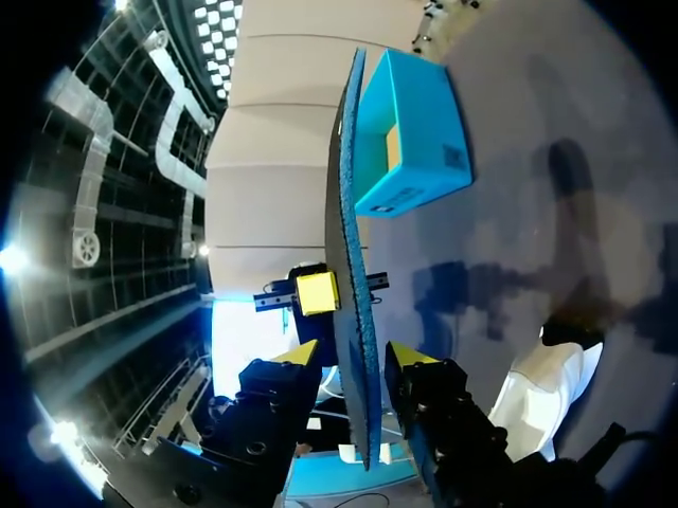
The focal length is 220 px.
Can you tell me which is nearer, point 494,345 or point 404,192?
point 494,345

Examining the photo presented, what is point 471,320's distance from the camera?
1.102 feet

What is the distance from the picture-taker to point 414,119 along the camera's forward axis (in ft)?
0.975

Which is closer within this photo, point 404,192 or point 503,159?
point 503,159

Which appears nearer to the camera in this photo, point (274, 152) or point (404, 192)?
point (404, 192)

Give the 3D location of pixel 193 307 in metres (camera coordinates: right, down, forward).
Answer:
(-4.386, 1.284, 4.855)

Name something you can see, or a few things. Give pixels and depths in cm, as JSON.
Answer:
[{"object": "insole", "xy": [349, 212], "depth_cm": 8.4}]

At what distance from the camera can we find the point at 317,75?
157.1 centimetres

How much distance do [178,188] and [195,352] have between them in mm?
4475

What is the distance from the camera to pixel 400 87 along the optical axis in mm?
293

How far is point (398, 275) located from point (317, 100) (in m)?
1.997

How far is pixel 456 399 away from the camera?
2.55 inches

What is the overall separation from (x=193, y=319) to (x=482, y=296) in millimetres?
6671

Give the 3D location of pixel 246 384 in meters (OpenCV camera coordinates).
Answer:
(-0.044, 0.051, 0.073)

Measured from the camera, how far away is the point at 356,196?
2.131 ft

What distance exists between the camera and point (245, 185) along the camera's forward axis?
5.159 ft

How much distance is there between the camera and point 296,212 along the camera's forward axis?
68.18 inches

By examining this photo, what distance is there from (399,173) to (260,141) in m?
1.745
